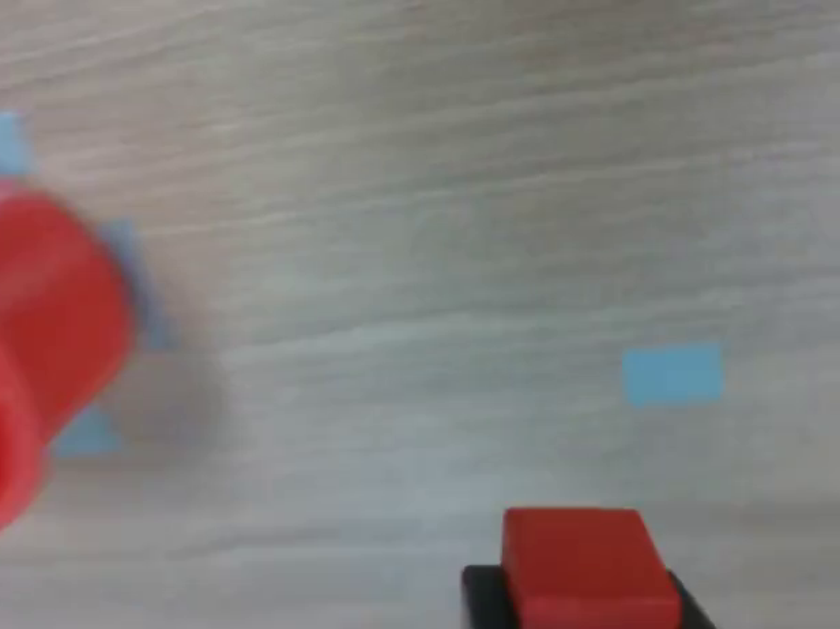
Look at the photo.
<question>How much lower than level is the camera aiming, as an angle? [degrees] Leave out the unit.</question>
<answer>64</answer>
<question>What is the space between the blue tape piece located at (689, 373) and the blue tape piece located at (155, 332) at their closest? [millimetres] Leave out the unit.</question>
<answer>140</answer>
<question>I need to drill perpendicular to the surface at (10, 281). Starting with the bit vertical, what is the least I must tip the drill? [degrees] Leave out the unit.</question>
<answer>78</answer>
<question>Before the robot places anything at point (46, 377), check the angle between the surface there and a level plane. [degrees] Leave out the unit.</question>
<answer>81</answer>
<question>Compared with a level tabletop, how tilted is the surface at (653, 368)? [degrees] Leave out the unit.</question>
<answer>1</answer>
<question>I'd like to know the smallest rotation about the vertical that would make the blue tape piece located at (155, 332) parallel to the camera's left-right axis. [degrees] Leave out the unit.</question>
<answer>77</answer>
